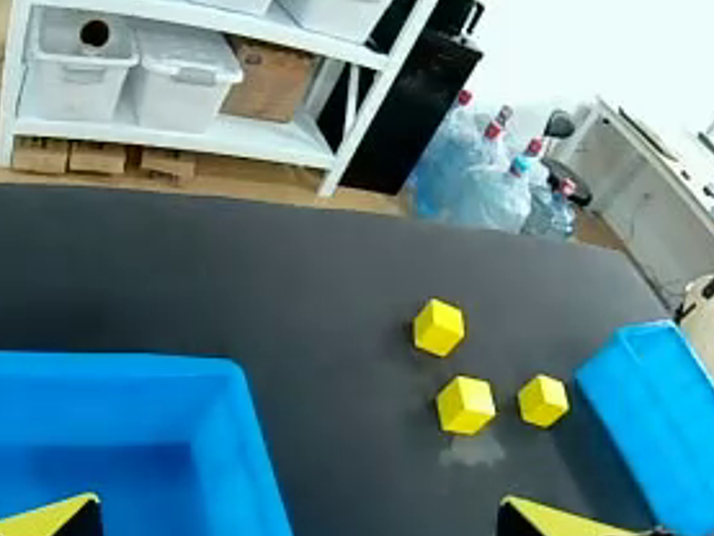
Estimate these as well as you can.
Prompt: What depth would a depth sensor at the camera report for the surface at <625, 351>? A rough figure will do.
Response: 19 inches.

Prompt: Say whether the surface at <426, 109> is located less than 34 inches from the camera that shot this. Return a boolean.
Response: False

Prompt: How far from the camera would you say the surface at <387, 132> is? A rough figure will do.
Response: 76 inches.

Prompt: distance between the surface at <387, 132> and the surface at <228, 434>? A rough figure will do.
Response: 70 inches.

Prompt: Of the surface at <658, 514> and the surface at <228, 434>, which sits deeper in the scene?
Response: The surface at <658, 514>.

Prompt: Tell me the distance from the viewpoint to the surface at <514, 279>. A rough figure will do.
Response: 24 inches.

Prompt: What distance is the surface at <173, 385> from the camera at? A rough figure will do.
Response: 9 inches.

